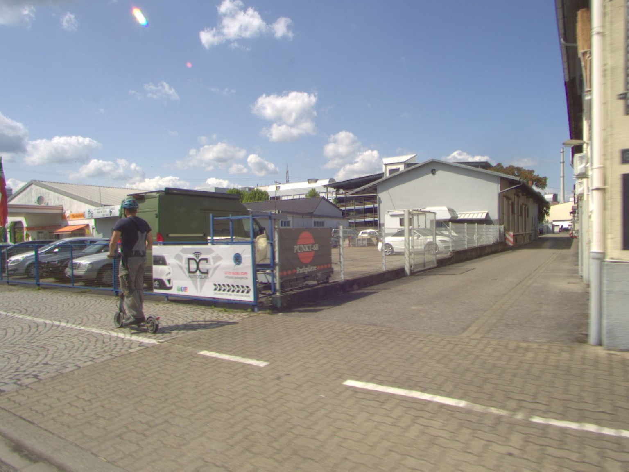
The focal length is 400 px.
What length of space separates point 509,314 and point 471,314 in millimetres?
650

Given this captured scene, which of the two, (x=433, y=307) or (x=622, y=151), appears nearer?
(x=622, y=151)

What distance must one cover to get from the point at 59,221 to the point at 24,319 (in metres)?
44.8

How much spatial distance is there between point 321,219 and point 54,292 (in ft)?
186

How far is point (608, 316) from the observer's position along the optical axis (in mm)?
4387

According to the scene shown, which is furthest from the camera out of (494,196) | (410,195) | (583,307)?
(410,195)

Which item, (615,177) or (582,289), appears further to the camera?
(582,289)

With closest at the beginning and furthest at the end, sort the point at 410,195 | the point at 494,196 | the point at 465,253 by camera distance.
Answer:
the point at 465,253, the point at 494,196, the point at 410,195

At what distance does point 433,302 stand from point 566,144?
6959mm

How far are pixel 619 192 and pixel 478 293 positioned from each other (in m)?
5.26

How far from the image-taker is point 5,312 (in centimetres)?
826

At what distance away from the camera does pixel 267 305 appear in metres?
7.77

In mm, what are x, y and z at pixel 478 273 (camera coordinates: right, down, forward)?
(5749, 1245, 13896)

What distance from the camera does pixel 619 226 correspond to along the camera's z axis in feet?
14.2

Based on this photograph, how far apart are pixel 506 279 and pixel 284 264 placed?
7.36 m

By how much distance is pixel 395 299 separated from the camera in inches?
338

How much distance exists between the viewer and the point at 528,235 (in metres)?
46.6

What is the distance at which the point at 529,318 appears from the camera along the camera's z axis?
6320mm

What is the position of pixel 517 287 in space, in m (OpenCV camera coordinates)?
(5.25, 1.28, 10.19)

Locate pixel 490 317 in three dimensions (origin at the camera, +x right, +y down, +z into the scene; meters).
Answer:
(2.94, 1.30, 6.57)

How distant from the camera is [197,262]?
830 cm

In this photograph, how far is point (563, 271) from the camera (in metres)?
14.0
